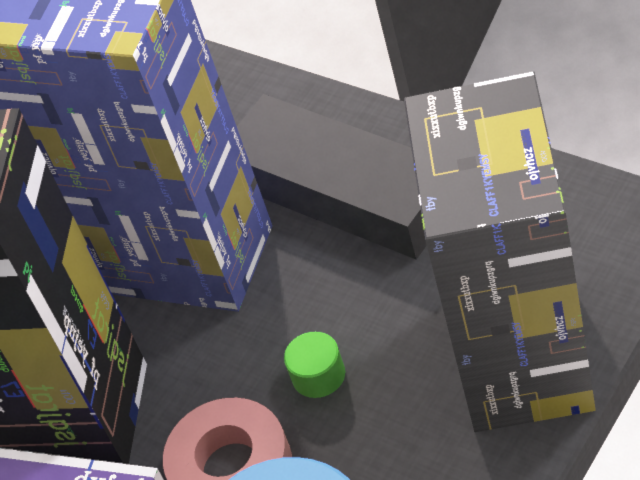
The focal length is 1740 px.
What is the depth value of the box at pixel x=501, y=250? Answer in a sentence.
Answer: The depth of the box at pixel x=501, y=250 is 80.7 centimetres.
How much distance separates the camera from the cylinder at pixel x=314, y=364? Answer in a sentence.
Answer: The range from the camera to the cylinder at pixel x=314, y=364 is 94.6 centimetres.
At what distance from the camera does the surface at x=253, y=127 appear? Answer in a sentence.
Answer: In camera coordinates, the surface at x=253, y=127 has a depth of 105.3 centimetres.
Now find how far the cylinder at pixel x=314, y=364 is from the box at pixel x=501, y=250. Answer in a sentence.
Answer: The distance separating the box at pixel x=501, y=250 and the cylinder at pixel x=314, y=364 is roughly 17.6 centimetres.
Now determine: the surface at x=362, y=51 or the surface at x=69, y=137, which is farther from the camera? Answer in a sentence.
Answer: Comparing how far the surface at x=362, y=51 and the surface at x=69, y=137 are from the camera, the farther is the surface at x=362, y=51.
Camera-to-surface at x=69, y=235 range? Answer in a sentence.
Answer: The surface at x=69, y=235 sits 88.6 centimetres from the camera.
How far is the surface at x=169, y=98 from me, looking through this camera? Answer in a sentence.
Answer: The surface at x=169, y=98 is at a depth of 88.7 centimetres.
